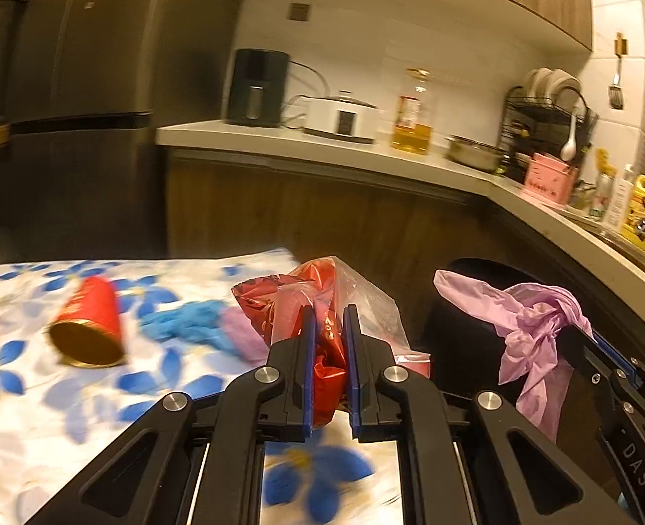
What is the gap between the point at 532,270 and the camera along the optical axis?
0.584m

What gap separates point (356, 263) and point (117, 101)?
0.834 m

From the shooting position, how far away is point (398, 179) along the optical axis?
802 millimetres

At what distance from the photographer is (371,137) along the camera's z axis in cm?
102.4

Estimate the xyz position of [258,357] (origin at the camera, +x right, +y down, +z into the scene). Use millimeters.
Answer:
(-61, 90, 276)

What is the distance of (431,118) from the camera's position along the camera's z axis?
102.8 cm

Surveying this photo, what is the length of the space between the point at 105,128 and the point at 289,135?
1.759 ft

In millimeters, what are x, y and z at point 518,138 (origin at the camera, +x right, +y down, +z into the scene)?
(922, -570, 1123)

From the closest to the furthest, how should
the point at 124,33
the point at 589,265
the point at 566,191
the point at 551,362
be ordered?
the point at 551,362 < the point at 589,265 < the point at 124,33 < the point at 566,191

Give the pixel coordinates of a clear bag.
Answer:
(328,310)

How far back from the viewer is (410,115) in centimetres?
100.6

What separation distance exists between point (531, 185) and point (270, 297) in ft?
3.101

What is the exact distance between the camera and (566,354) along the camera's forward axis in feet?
0.399

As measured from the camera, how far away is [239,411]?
0.215ft

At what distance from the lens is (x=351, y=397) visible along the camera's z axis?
0.075 metres

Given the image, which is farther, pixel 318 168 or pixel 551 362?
pixel 318 168

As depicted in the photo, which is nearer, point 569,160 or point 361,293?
point 361,293

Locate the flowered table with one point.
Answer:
(13, 413)

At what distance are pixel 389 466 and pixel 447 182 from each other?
29.76 inches
